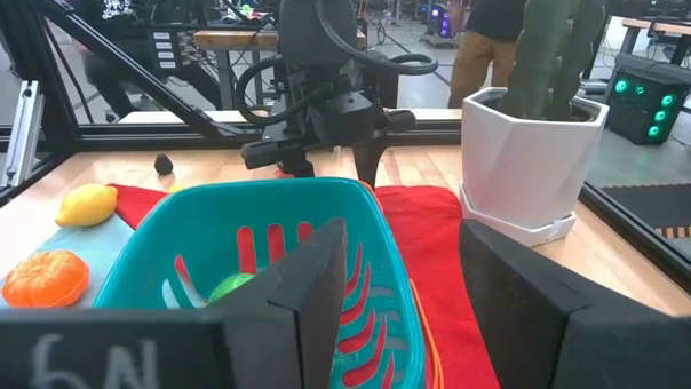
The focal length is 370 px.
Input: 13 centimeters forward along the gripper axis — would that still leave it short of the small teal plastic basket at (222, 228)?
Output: yes
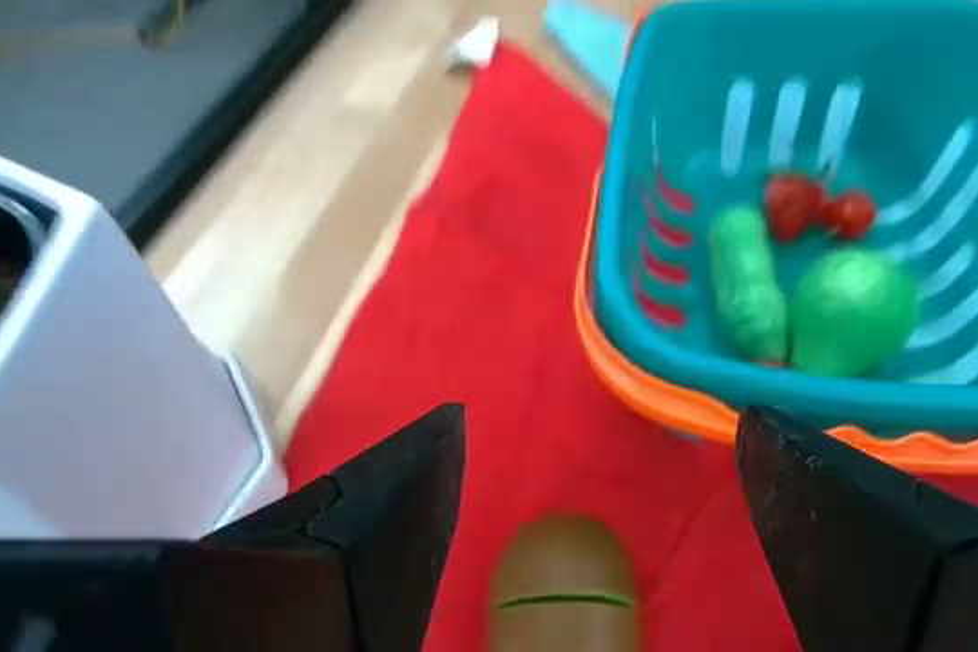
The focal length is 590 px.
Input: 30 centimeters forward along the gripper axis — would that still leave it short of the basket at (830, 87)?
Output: no
